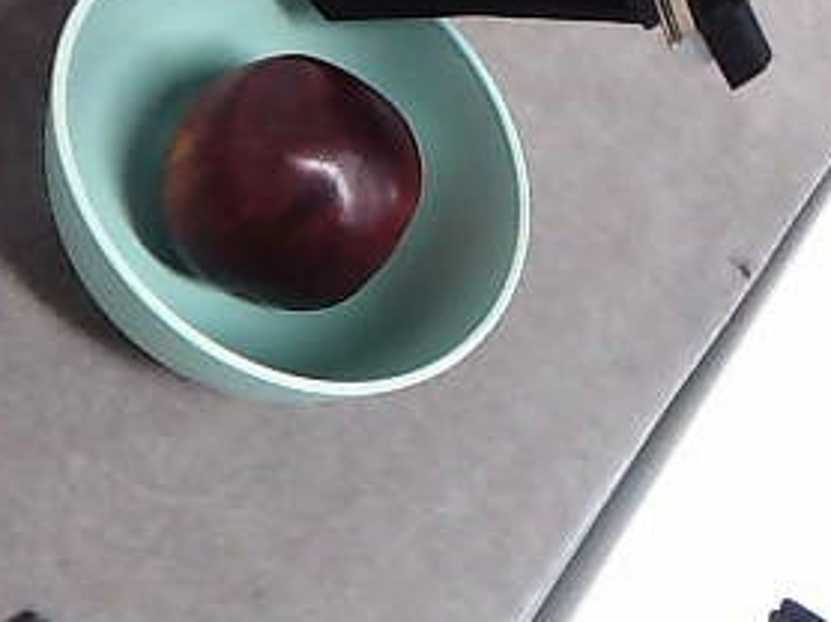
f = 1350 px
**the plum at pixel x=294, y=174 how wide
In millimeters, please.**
Around 59 mm across.

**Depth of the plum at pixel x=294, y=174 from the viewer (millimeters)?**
Roughly 309 mm.

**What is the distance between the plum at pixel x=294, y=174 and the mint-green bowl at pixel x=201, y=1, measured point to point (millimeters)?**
Roughly 61 mm in a straight line.

